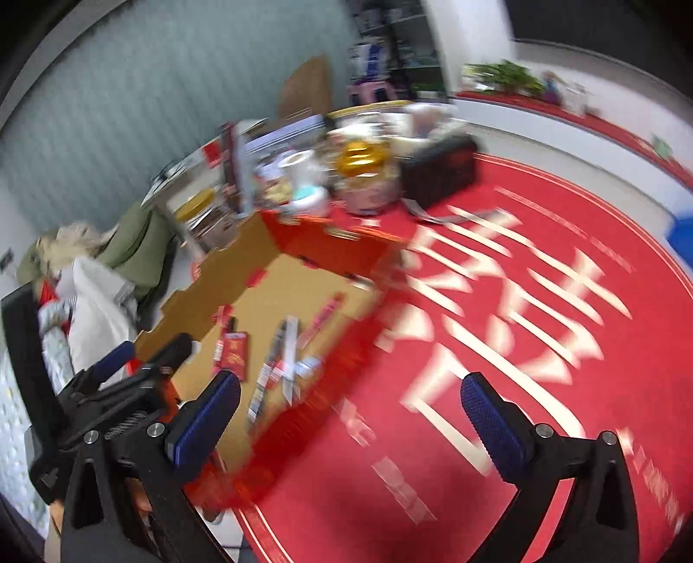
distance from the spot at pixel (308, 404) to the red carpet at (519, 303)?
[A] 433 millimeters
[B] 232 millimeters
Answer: B
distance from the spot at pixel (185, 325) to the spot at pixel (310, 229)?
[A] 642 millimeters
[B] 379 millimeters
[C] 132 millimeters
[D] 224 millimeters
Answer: D
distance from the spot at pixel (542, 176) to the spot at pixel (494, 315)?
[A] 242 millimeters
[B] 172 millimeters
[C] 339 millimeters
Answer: C
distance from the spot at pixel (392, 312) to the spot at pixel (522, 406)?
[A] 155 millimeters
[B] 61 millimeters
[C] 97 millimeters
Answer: A
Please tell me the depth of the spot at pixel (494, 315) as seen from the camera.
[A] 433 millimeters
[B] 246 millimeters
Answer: B
